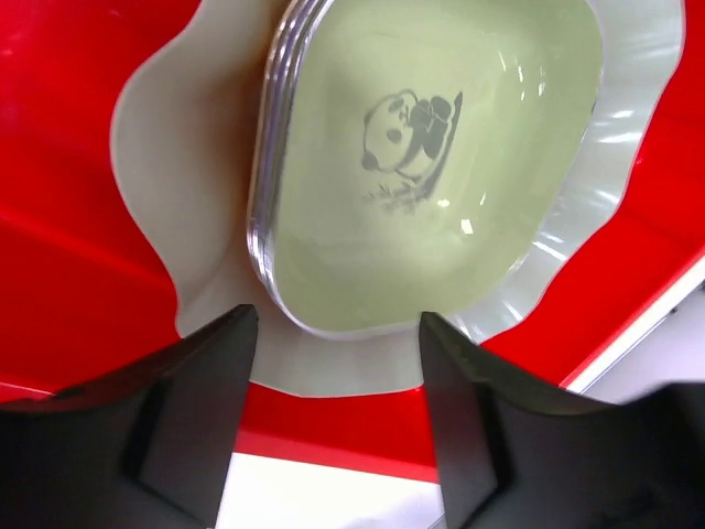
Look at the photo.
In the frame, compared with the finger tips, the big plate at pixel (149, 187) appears higher.
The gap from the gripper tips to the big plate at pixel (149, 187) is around 7 centimeters.
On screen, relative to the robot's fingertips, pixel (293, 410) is lower.
